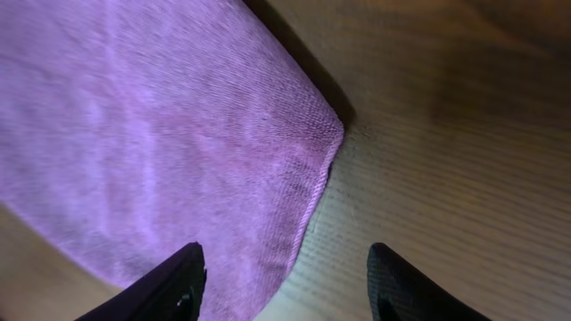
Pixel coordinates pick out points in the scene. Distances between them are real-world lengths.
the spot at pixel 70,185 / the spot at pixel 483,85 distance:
26.9 cm
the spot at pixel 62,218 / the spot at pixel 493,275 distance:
29.3 cm
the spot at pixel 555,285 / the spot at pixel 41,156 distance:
32.9 cm
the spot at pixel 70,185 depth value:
21.6 cm
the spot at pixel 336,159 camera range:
15.4 cm
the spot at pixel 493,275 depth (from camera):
14.5 cm
